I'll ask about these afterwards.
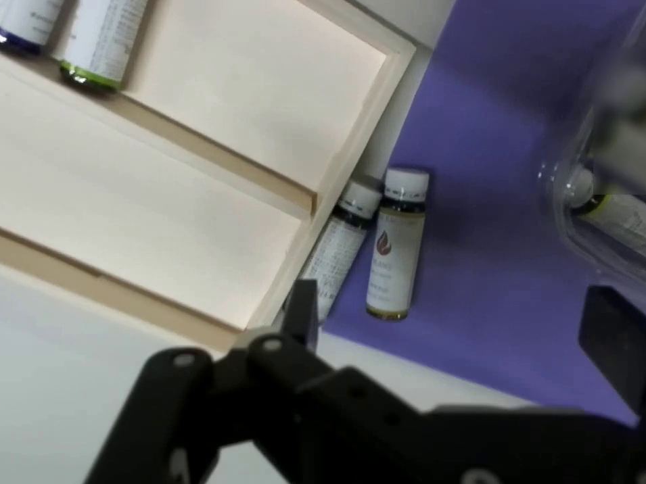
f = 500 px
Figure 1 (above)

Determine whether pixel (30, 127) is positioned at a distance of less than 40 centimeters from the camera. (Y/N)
Y.

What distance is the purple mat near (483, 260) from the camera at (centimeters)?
It's about 28.0 centimeters away.

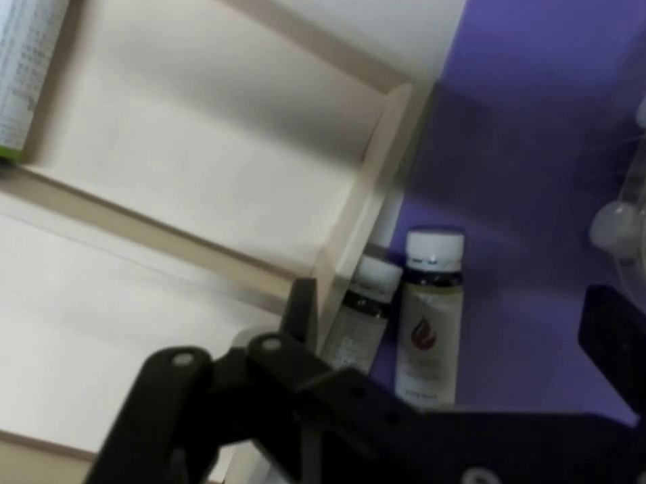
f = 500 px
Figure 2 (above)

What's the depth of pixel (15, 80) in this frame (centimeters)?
15.5 centimeters or so.

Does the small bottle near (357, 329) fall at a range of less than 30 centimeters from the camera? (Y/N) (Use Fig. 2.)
Y.

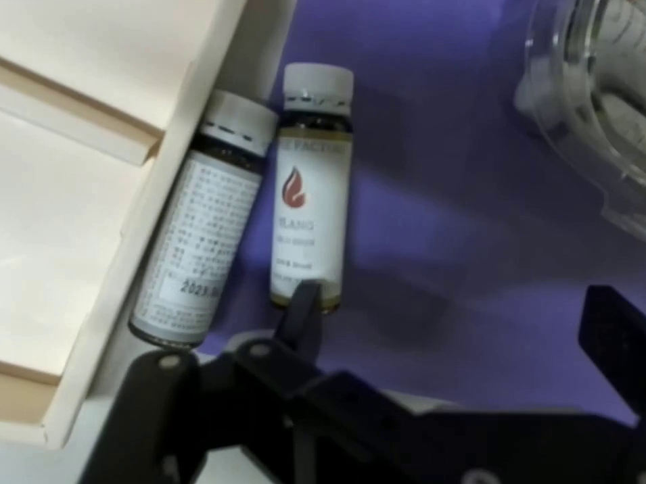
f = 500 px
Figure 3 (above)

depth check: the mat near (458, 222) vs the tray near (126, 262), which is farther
The mat is the farther one.

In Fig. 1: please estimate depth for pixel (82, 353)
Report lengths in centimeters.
28.2 centimeters.

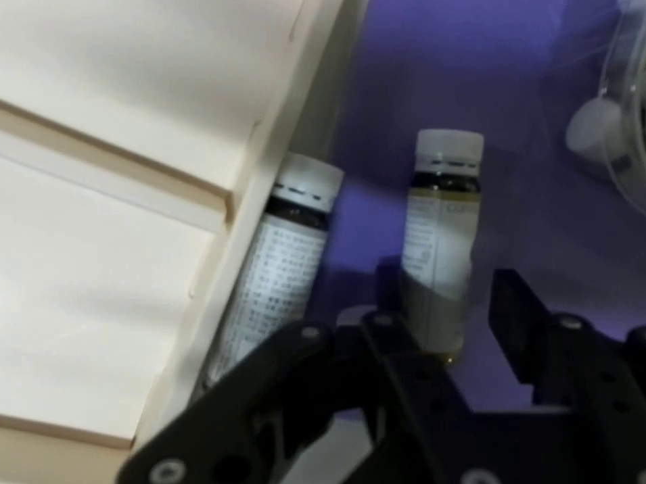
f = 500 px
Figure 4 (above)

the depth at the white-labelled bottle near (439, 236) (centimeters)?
It's 15.3 centimeters away.

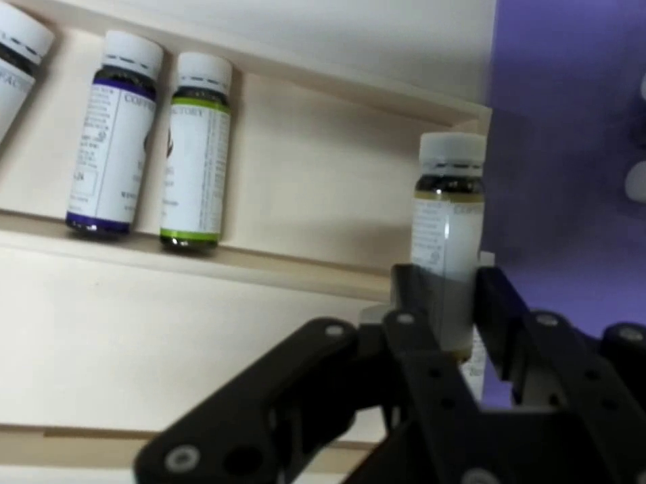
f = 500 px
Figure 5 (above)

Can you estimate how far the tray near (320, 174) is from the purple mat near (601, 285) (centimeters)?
The distance is about 17.4 centimeters.

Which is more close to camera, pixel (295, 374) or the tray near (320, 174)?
Pixel (295, 374), by the look of it.

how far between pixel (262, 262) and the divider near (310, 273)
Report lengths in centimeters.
roughly 2.3 centimeters

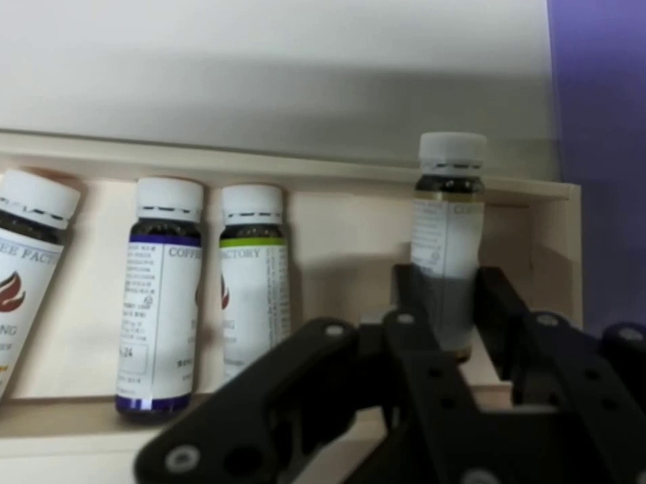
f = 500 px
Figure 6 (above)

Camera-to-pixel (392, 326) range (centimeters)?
12.4 centimeters, roughly.

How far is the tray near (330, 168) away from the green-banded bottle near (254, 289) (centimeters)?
My estimate is 5.1 centimeters.

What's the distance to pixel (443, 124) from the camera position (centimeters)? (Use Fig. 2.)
It's about 20.0 centimeters away.

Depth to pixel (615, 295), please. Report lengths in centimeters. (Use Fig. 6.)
22.1 centimeters from the camera.

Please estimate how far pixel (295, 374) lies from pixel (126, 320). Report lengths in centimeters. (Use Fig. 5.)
About 14.7 centimeters, straight-line.

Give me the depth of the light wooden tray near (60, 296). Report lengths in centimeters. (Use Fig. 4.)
It's roughly 15.4 centimeters from the lens.

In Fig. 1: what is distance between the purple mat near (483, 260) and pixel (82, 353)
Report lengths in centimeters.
Close to 22.9 centimeters.

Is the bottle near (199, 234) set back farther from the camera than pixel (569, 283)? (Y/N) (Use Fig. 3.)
N.

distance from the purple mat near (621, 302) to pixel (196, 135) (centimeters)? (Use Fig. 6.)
roughly 20.1 centimeters

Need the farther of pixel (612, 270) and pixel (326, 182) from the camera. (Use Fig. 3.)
Pixel (612, 270) is further away.

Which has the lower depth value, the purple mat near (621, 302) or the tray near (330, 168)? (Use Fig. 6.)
It's the tray.

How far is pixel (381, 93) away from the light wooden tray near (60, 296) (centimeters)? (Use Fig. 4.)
Around 12.0 centimeters, point to point.

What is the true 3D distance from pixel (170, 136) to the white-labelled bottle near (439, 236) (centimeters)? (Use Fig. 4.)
About 8.8 centimeters apart.

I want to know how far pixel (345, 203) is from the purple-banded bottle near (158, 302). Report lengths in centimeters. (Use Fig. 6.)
Somewhere around 7.9 centimeters.

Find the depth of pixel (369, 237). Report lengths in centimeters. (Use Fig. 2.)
Roughly 20.0 centimeters.

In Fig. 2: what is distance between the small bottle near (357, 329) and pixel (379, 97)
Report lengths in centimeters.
approx 9.0 centimeters

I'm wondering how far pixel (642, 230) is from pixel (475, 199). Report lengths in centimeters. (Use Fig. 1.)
Roughly 8.8 centimeters in a straight line.

